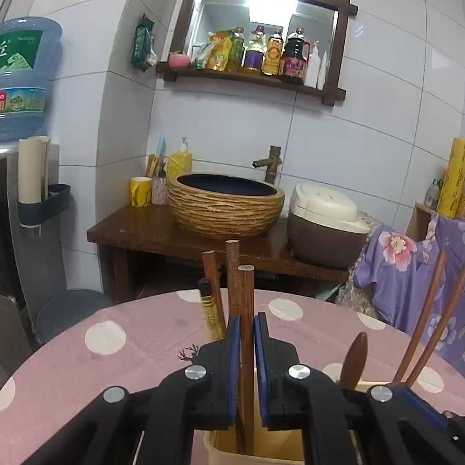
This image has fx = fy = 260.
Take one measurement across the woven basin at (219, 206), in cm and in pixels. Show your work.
Actual span ≈ 34.4 cm
Opposite edges: (167, 200), (279, 214)
Span in the image = √((279 - 167)² + (214 - 200)²) = 113 px
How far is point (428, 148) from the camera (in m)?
0.992
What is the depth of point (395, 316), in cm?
69.7
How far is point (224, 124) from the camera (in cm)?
99.9
